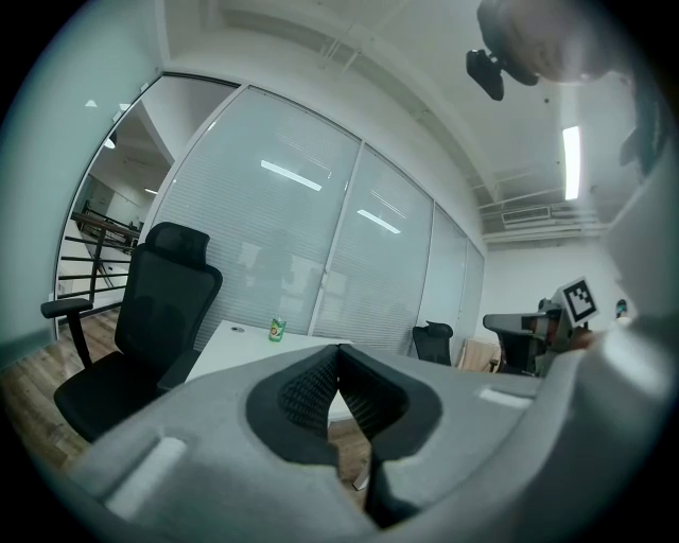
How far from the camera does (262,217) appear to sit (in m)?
0.858

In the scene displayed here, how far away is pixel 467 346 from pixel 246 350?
3166 millimetres

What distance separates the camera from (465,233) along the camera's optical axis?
213.5 cm

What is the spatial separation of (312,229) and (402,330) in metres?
1.198

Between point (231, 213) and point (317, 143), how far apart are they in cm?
79.8

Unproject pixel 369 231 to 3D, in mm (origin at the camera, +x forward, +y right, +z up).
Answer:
(1211, 232, 280)

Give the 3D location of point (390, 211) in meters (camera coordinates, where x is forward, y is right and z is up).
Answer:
(1.330, 0.449, 0.495)

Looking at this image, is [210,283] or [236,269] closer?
[210,283]

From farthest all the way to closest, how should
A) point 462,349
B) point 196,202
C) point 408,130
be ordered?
point 462,349
point 408,130
point 196,202

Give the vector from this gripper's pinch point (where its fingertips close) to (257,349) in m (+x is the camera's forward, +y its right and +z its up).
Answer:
(0.445, -0.336, -0.273)

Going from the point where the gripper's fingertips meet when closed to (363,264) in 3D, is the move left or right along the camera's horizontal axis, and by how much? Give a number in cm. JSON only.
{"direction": "right", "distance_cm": 16.7}

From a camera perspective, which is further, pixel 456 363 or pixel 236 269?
pixel 456 363

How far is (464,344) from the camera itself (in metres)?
2.186

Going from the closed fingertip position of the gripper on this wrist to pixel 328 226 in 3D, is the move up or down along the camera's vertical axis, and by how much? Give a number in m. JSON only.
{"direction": "up", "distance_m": 0.331}

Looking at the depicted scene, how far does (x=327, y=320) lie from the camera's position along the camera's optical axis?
1.039 meters

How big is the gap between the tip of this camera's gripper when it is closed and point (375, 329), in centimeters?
124.0

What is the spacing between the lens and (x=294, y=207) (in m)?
0.945

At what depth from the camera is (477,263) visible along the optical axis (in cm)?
243.5

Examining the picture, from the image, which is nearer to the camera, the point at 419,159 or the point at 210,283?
the point at 210,283

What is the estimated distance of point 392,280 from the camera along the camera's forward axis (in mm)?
1317

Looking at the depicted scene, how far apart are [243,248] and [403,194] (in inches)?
56.94

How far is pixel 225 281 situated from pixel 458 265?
103.42 inches

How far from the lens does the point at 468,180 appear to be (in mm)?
2338

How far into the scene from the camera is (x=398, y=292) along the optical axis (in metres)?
1.356

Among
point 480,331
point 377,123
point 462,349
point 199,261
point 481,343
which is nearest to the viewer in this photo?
point 199,261

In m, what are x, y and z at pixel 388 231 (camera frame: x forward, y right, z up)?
(1.309, 0.416, 0.306)

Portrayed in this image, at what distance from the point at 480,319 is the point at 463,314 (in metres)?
0.965
